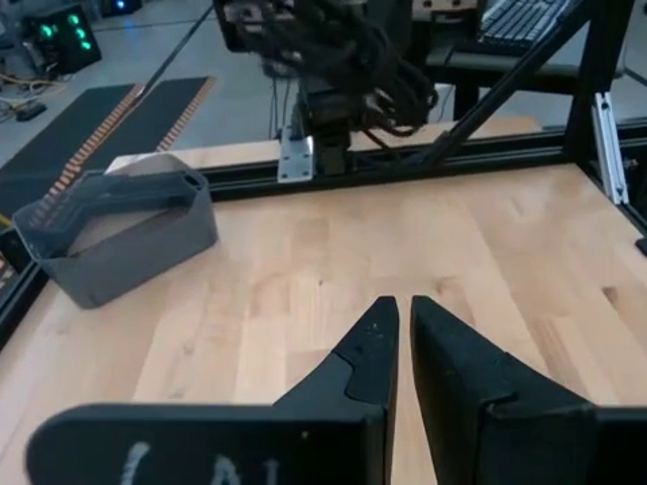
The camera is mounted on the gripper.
would the small grey bin be more than 20 in across
Format: JSON
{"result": false}
Could you estimate how far the small grey bin is from the camera (inches)? Format: JSON
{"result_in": 18.5}
